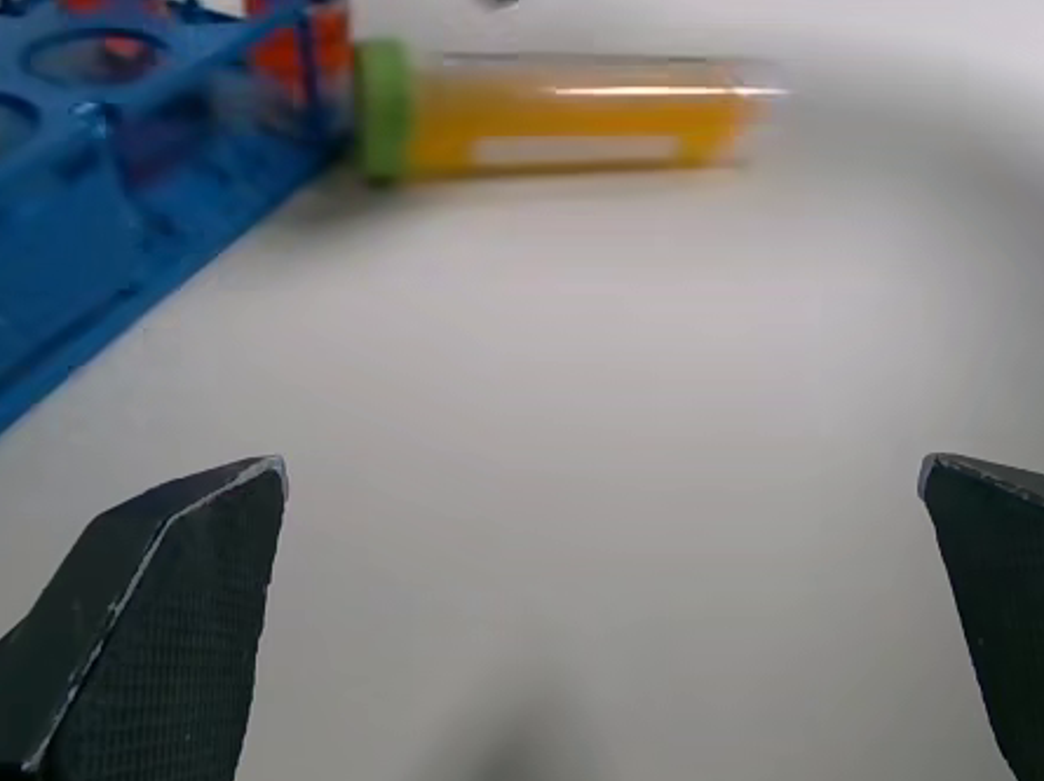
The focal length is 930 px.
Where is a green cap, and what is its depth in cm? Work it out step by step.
Position in the image: (381, 69)
Edge pixels: (383, 38), (383, 181)
Apparent size = 181 − 38 = 143 px
Physical size ≈ 3.4 cm
Depth = focal length × physical size / apparent size = 930 × 3.4 / 143 = 22.1 cm
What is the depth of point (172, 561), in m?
0.072
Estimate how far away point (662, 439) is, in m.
0.185
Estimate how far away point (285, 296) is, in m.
0.208
